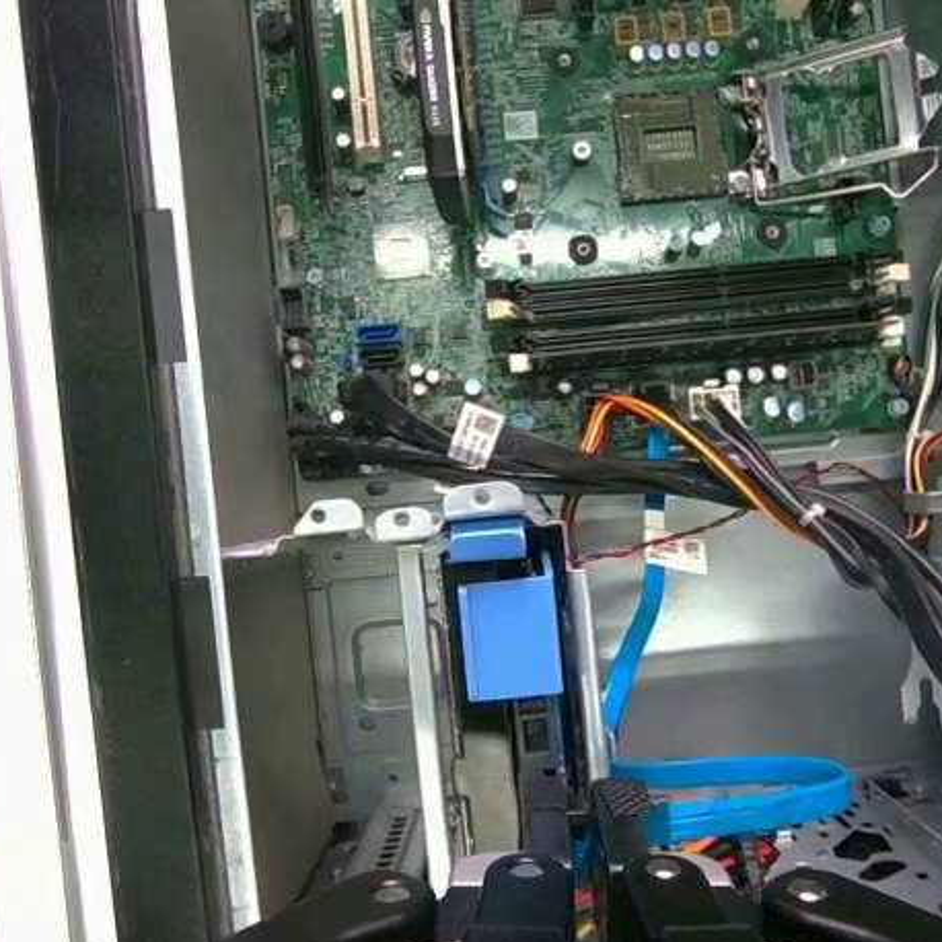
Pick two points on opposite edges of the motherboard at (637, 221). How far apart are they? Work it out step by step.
Physical span ≈ 24.5 cm
Opposite edges: (272, 221), (895, 221)
Span in pixels = 895 − 272 = 623 px
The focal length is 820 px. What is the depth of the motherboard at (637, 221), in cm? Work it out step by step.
Distance = focal length × physical span ÷ span in pixels = 820 × 24.5 ÷ 623 = 32.2 cm
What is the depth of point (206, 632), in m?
0.169
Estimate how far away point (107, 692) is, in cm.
16.2
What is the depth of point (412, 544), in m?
0.183
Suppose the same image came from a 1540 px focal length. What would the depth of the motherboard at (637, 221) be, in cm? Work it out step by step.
Distance = focal length × physical span ÷ span in pixels = 1540 × 24.5 ÷ 623 = 60.6 cm
